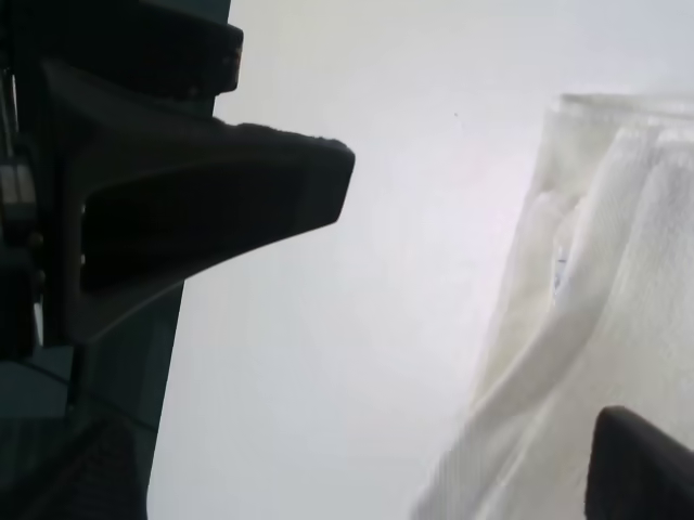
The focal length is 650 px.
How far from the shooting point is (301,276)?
461mm

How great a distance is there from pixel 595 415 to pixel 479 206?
14.6 centimetres

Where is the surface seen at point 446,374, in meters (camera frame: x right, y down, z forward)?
(0.051, 0.056, 0.332)

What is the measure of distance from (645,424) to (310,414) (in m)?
0.343

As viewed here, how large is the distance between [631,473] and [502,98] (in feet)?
0.798

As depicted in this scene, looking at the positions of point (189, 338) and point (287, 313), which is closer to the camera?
point (287, 313)

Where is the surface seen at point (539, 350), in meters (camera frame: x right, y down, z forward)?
(0.062, 0.027, 0.210)

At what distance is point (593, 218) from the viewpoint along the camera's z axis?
22.8 cm

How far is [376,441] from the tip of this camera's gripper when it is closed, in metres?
0.266

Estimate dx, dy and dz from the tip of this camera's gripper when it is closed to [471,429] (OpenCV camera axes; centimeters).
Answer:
(3.4, 2.0, 8.1)

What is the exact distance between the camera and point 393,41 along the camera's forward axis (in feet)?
1.296

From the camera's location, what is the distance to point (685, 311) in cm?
19.8

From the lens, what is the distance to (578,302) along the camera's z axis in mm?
217

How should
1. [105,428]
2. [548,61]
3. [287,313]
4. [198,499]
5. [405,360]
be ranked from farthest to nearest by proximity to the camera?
[198,499] → [287,313] → [405,360] → [548,61] → [105,428]

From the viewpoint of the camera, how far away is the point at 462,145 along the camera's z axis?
33.5 centimetres

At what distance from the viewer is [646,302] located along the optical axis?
0.678 feet

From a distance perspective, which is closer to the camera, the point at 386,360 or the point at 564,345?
the point at 564,345

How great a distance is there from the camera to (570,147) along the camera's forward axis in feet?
0.823

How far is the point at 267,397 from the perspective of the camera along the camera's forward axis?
19.24 inches

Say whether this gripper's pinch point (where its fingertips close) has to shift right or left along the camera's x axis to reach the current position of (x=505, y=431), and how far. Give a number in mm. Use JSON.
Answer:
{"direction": "right", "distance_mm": 44}

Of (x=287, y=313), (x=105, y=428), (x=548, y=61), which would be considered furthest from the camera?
(x=287, y=313)

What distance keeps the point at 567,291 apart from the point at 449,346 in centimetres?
11.8

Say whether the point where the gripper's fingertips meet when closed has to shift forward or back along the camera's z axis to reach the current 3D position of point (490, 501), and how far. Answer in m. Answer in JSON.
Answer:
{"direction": "forward", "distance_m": 0.067}

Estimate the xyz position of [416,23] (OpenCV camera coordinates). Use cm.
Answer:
(4.1, -13.9, 37.7)

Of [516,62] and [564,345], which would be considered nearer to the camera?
[564,345]

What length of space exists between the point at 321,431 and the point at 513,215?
201 mm

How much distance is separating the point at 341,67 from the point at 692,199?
0.286m
